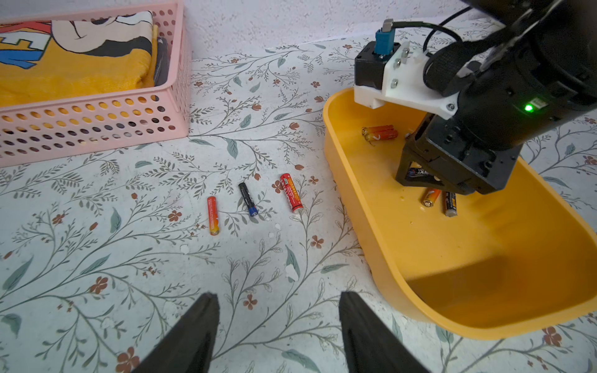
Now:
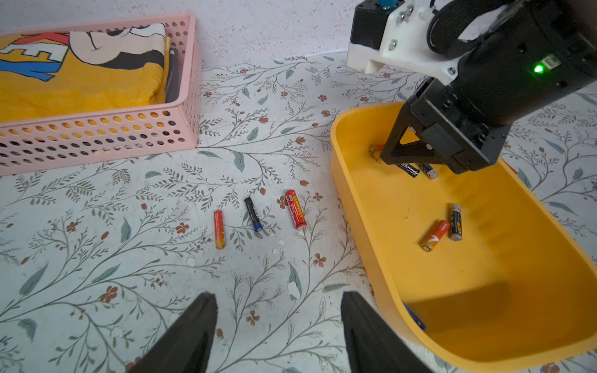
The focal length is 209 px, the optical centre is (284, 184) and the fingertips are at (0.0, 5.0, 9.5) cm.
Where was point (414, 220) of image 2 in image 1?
[410, 199]
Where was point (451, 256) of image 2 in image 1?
[448, 232]
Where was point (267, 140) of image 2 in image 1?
[260, 127]
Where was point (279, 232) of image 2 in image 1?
[275, 215]
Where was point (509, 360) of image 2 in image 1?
[510, 325]
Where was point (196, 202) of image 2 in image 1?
[188, 190]
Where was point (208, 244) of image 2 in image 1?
[202, 231]
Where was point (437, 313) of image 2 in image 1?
[438, 288]
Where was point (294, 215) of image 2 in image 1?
[290, 198]
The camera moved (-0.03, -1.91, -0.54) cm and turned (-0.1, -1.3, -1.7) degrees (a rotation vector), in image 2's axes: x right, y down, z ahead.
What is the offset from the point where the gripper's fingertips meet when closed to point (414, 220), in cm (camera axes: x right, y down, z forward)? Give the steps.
Match in image 1: (410, 199)
Lens distortion: small, but non-square pixels can throw off triangulation
Estimated depth ≈ 24.9 cm
Right of the camera ≈ 15.6 cm
Down from the camera ≈ 4.0 cm
From the fingertips = (right, down, depth) − fingertips = (15.6, 4.0, 24.9) − (0.0, 5.0, 9.5) = (15.6, -1.0, 15.4) cm
Between the fingers? no
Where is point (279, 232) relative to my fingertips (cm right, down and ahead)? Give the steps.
Match in image 1: (275, 215)
Lens distortion: small, but non-square pixels can throw off triangulation
Estimated depth ≈ 25.1 cm
Right of the camera ≈ -0.6 cm
Down from the camera ≈ 5.4 cm
From the fingertips = (right, down, depth) − fingertips = (-0.6, 5.4, 25.1) − (0.0, 5.0, 9.5) = (-0.6, 0.4, 15.6) cm
Between the fingers? no
